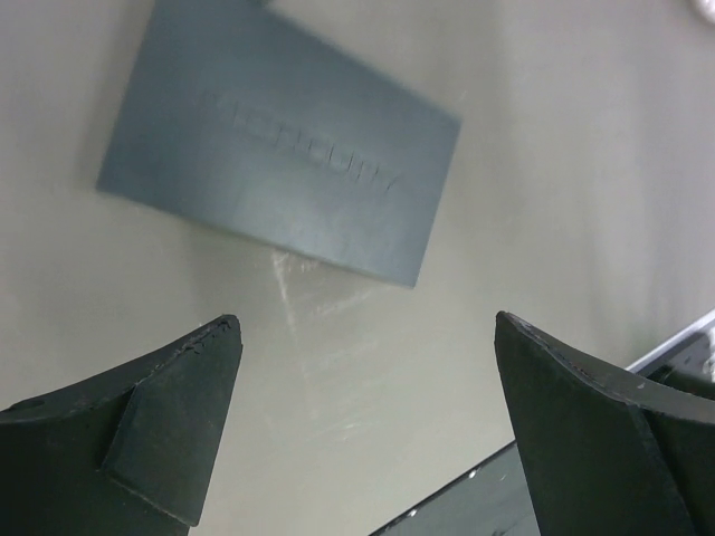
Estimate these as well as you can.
When you look at this photo, can you tell me which of the two, the spot at pixel (x=120, y=53) or the spot at pixel (x=543, y=142), is positioned farther away from the camera that took it?
Answer:
the spot at pixel (x=543, y=142)
Using depth, how far is the spot at pixel (x=525, y=388) from the spot at pixel (x=199, y=190)?
Answer:
6.4 inches
please estimate depth for the spot at pixel (x=498, y=159)
Answer:
11.6 inches
Could you figure out which of the spot at pixel (x=525, y=388) and the spot at pixel (x=65, y=113) is farther away?
Answer:
the spot at pixel (x=65, y=113)
I want to know how far the spot at pixel (x=103, y=300) is from the camera.
Answer:
7.5 inches
How far off is the spot at pixel (x=199, y=190) from whoever took this picture?
Answer:
8.0 inches
